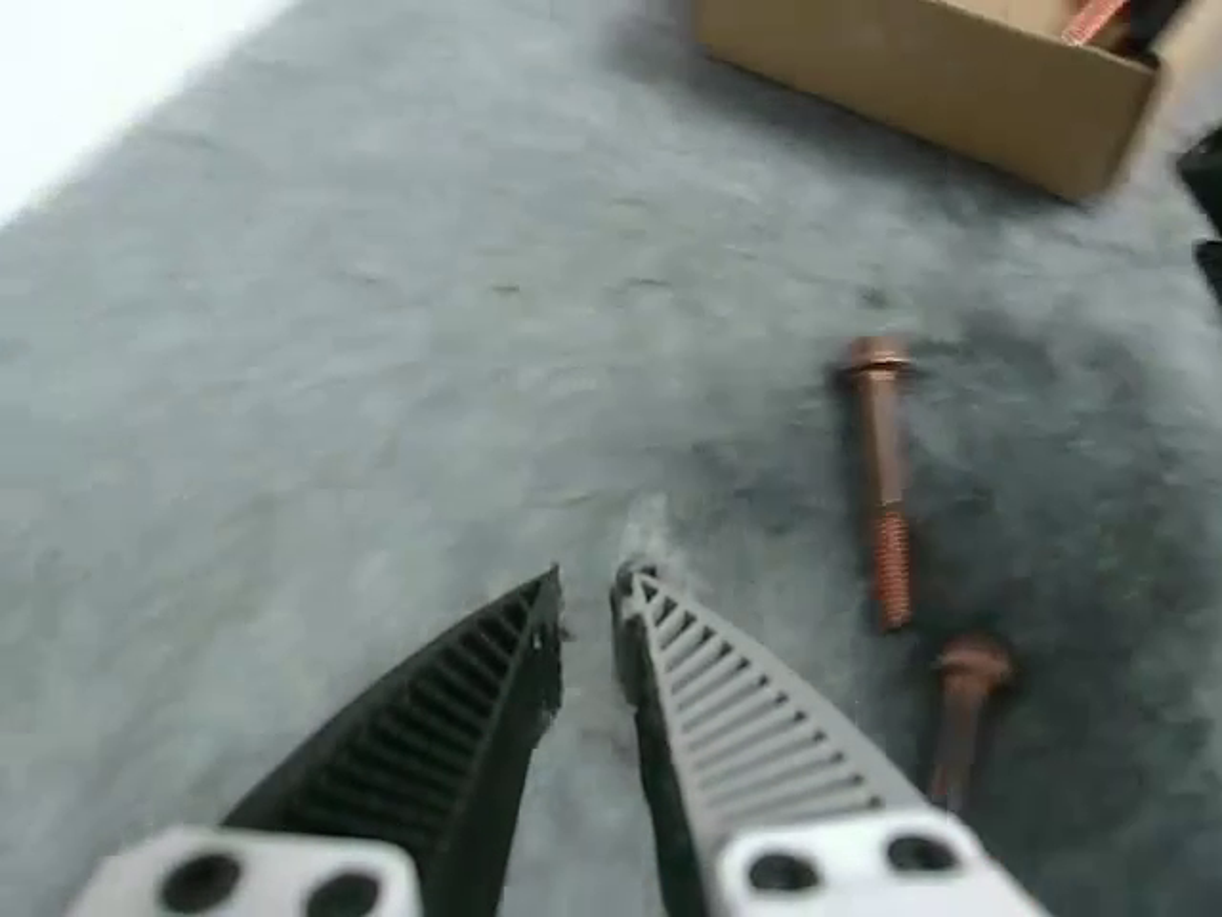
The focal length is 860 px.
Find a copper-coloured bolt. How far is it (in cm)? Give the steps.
Pixel: (974, 663)
Endpoints: (930, 784), (988, 637)
Apparent span = √((988 - 930)² + (784 - 637)²) = 158 px
Actual span ≈ 3.5 cm
Depth = focal length · actual span / apparent span = 860 · 3.5 / 158 = 19.1 cm
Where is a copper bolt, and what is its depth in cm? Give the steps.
Pixel: (875, 358)
Endpoints: (878, 337), (880, 610)
Apparent span = √((880 - 878)² + (610 - 337)²) = 273 px
Actual span ≈ 7.2 cm
Depth = focal length · actual span / apparent span = 860 · 7.2 / 273 = 22.7 cm
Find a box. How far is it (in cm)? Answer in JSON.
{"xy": [978, 77], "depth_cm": 22.6}
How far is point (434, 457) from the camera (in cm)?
25.8
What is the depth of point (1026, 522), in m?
0.204
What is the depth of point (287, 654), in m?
0.247
